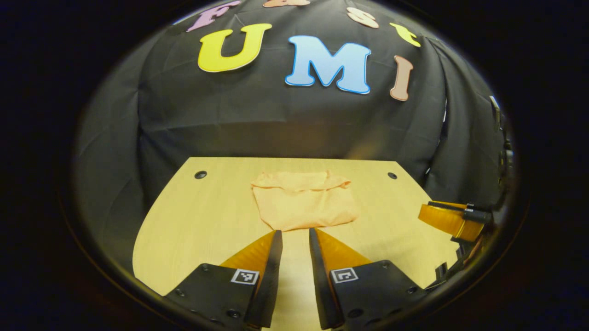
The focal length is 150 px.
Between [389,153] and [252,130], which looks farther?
[389,153]

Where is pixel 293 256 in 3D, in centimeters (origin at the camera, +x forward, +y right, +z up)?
(30.9, 0.0, -25.2)

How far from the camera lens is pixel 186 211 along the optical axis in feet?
1.266

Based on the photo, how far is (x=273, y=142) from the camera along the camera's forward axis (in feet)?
2.287

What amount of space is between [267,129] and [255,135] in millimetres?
68

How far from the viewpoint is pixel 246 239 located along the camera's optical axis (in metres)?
0.344

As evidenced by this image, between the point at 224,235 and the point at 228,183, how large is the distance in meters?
0.250

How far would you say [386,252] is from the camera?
30.2 cm

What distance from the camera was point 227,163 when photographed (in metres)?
0.652

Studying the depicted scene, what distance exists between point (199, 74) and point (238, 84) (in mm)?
238

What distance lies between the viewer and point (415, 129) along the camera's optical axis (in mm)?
665

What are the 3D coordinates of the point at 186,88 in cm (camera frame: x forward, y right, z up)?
(47.9, -53.5, 45.3)

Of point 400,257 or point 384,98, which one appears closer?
point 400,257

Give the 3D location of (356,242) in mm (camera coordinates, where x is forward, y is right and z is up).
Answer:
(339, 178, -238)

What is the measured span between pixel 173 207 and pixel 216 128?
457 millimetres

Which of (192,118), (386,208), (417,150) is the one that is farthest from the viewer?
(417,150)

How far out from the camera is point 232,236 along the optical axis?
346 mm

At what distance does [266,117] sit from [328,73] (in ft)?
1.242

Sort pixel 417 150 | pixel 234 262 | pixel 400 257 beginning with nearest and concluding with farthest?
1. pixel 234 262
2. pixel 400 257
3. pixel 417 150

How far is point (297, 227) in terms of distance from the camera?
382mm

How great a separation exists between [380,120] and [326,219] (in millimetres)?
638

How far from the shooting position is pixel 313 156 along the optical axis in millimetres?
750

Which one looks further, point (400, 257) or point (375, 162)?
point (375, 162)
